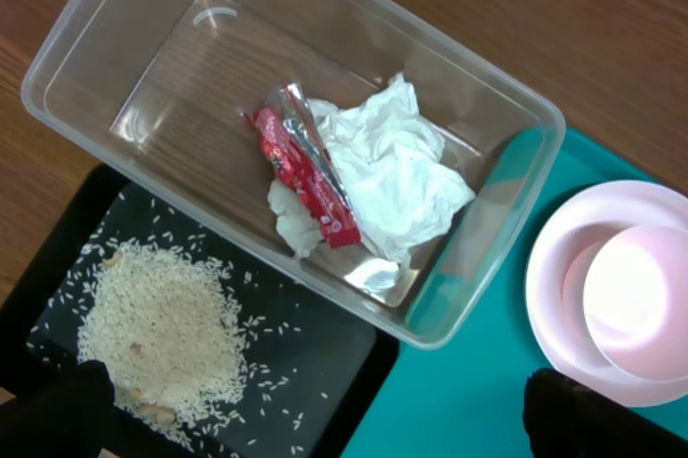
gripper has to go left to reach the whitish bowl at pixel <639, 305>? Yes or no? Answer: No.
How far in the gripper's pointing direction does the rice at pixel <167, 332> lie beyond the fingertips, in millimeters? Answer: The rice at pixel <167, 332> is 210 millimeters ahead.
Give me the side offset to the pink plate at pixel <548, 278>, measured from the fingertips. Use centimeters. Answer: Best guess: 19.3 centimeters to the right.
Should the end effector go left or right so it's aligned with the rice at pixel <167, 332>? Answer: Left.
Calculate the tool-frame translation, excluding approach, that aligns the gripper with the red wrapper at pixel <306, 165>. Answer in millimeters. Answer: The in-plane displacement from the gripper axis to the red wrapper at pixel <306, 165> amounts to 11 millimeters to the left and 25 millimeters down.
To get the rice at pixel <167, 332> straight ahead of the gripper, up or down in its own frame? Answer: In the gripper's own frame, the vertical direction toward the rice at pixel <167, 332> is down.
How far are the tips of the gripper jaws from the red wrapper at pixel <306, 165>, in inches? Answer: About 9.6 inches.
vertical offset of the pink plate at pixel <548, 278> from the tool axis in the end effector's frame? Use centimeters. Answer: The up/down offset of the pink plate at pixel <548, 278> from the tool axis, in gripper coordinates, is 12.4 centimeters down.
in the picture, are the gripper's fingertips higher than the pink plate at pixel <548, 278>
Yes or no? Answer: No.
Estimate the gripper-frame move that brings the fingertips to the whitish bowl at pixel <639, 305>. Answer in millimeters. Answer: The gripper should go 276 millimeters to the right, 148 millimeters down and 236 millimeters forward.
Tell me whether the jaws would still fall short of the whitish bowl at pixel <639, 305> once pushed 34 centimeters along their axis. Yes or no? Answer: No.
